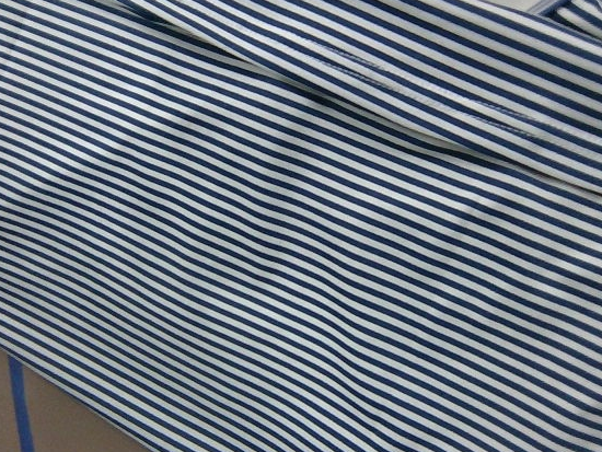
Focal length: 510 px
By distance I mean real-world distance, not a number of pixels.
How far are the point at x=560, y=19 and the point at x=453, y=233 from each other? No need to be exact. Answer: They're about 11cm apart.
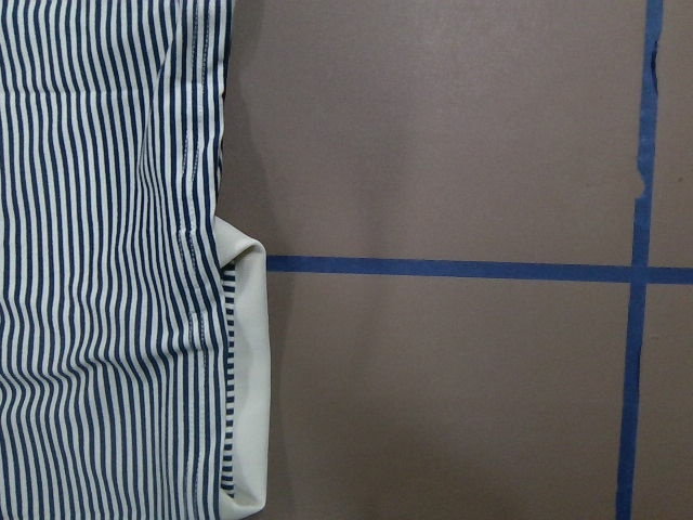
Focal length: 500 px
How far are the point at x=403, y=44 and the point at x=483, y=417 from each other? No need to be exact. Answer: They're about 23cm apart.
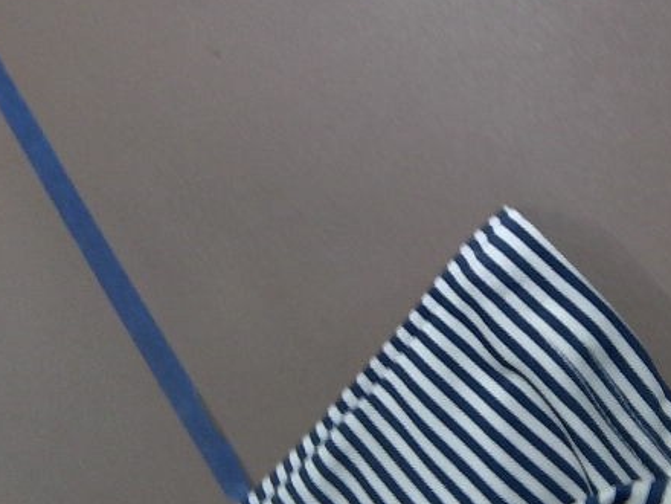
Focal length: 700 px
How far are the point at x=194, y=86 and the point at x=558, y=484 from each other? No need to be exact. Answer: They're about 17cm apart.
